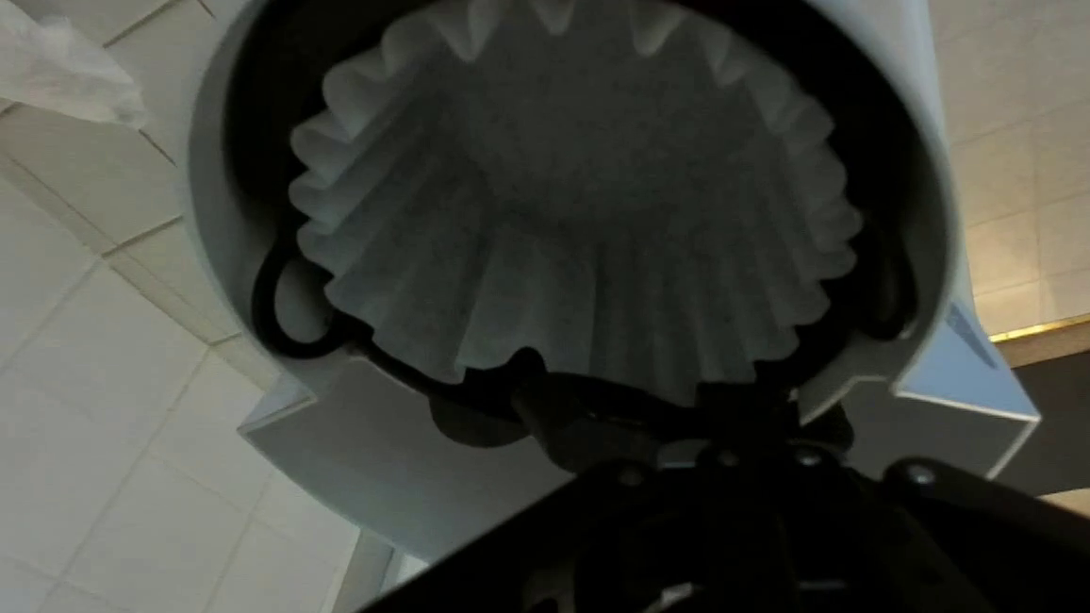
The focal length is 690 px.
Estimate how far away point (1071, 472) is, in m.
2.152
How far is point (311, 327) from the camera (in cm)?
16.3
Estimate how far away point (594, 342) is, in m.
0.194
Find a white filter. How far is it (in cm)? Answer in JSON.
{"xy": [568, 190], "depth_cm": 20.3}
